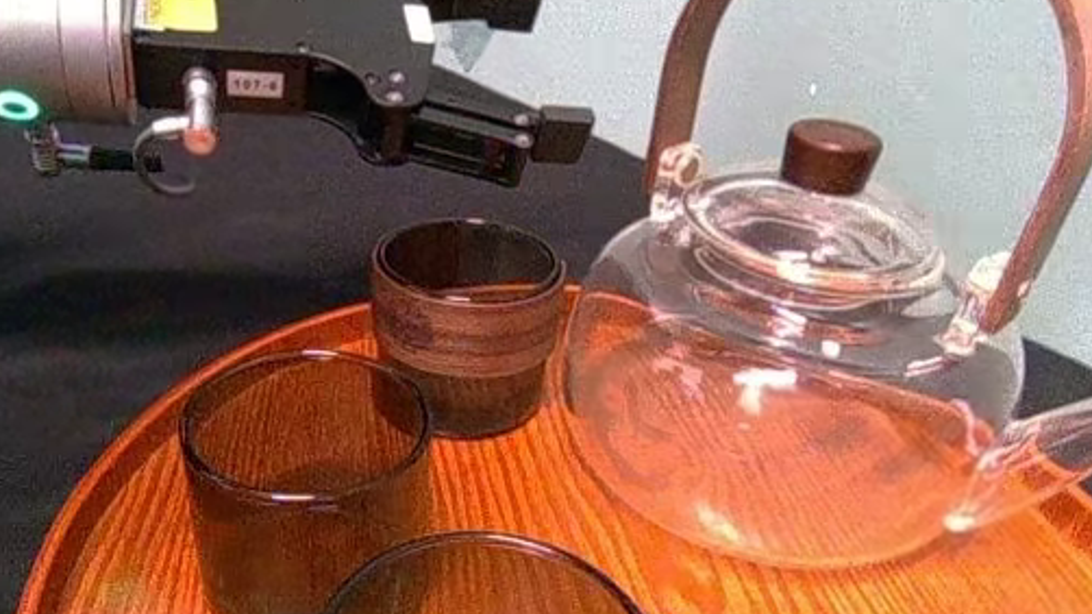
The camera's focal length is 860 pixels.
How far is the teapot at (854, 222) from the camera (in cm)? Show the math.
Real span ≈ 12.8 cm
Edge pixels: (610, 242), (1068, 205)
Span in the image = √((1068 − 610)² + (242 − 205)²) = 459 px
Depth = focal length × real span ÷ span in the image = 860 × 12.8 ÷ 459 = 24.0 cm
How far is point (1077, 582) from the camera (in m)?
0.268
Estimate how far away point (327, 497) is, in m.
0.202
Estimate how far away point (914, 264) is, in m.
0.242
